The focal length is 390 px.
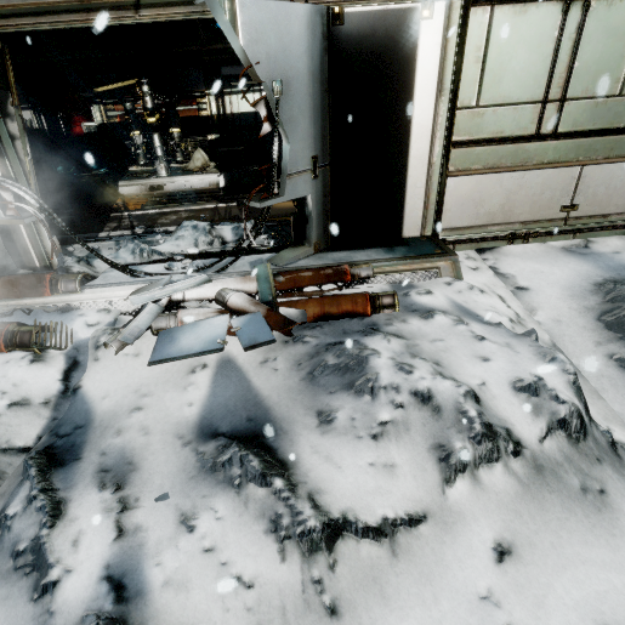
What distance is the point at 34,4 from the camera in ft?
13.5

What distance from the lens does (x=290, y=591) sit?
2147mm

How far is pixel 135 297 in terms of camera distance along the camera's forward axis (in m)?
4.22

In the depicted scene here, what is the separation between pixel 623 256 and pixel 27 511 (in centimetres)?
692

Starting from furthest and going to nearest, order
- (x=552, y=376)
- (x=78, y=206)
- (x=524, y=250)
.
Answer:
(x=78, y=206) > (x=524, y=250) > (x=552, y=376)

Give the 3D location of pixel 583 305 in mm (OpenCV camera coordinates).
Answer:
(3055, -82, 4650)

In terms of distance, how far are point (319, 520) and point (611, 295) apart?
4295mm

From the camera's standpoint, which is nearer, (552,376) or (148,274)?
(552,376)

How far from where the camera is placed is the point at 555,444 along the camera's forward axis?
290 centimetres

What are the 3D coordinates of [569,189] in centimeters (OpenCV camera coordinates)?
(346, -166, 554)

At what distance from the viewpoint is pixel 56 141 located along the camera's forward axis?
12.2 m

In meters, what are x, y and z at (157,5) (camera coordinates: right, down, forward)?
(-1.74, -3.41, 4.22)

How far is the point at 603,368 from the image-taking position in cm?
402

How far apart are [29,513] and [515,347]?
3.74m

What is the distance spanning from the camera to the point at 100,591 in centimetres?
196

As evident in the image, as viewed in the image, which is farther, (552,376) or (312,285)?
(312,285)

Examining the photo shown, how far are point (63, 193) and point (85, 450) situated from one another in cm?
1020

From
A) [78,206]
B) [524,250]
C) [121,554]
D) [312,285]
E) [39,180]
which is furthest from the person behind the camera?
[39,180]

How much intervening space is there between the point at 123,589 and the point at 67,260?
4.57m

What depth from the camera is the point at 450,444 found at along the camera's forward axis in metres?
2.64

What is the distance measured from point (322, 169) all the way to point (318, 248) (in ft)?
3.34

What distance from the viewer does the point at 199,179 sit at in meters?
10.8

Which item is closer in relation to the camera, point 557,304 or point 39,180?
point 557,304
